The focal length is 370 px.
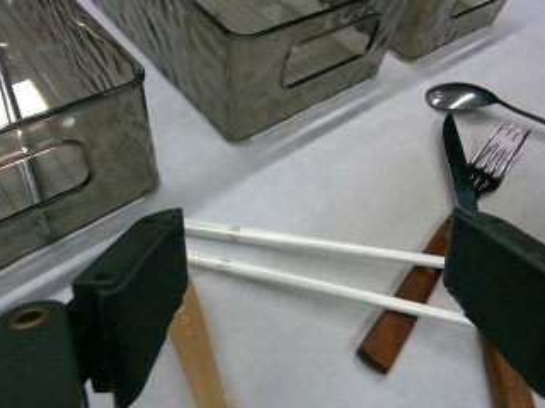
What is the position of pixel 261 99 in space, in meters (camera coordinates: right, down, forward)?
(-0.006, -0.063, 0.222)

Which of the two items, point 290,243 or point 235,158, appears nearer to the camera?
point 290,243

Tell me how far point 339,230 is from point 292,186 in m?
0.040

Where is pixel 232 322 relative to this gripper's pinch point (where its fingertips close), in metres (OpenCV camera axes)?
(-0.033, 0.049, 0.064)

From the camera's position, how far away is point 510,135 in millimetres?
277

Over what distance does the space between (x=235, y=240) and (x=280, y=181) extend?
5.0cm

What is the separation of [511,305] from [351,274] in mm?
125

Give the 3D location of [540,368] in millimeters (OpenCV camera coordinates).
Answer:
(52, 32, 68)

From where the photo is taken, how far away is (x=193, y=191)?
0.715 feet

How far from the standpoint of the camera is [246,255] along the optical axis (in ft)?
0.651

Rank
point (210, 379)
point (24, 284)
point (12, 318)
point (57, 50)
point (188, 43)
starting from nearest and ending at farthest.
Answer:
1. point (12, 318)
2. point (210, 379)
3. point (24, 284)
4. point (188, 43)
5. point (57, 50)

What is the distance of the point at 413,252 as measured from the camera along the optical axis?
210 millimetres

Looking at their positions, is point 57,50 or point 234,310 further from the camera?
point 57,50

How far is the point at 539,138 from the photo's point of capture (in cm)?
28.0

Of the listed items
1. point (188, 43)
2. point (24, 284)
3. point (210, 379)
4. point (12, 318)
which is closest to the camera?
point (12, 318)

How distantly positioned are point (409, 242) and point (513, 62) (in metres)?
0.251

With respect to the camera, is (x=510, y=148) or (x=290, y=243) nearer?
(x=290, y=243)

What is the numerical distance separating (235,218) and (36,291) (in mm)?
101

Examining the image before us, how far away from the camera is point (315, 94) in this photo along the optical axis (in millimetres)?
258

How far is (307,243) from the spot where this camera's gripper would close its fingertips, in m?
0.092

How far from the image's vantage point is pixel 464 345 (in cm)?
18.2

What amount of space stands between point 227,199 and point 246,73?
2.79 inches

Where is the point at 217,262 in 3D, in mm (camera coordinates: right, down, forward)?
(-28, 30, 192)

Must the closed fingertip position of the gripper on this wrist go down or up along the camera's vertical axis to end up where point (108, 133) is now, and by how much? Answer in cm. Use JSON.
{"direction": "up", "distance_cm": 3.8}

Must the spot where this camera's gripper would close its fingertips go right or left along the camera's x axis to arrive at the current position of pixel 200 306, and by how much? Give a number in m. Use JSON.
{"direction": "left", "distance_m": 0.048}

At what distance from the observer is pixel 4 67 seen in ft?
0.839

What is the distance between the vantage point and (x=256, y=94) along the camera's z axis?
0.216 m
